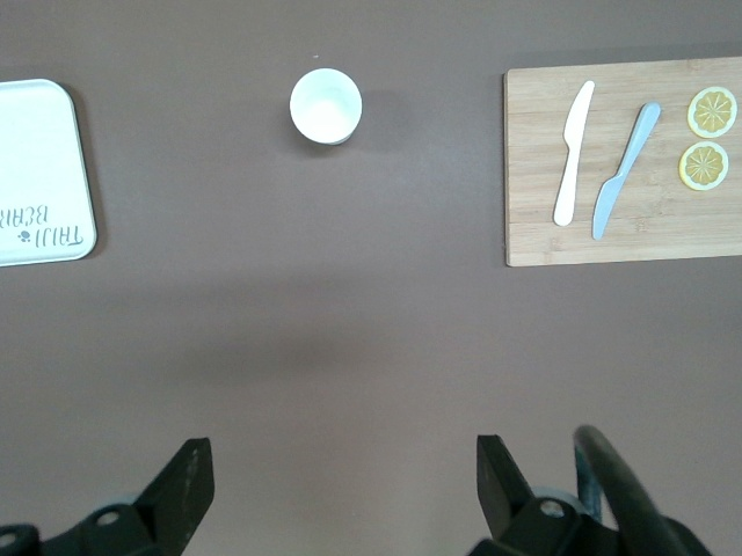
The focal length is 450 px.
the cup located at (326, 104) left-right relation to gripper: Left
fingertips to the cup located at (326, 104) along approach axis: 34.5 centimeters
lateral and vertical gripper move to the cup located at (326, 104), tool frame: Left by 3.7 centimeters; up by 21.0 centimeters
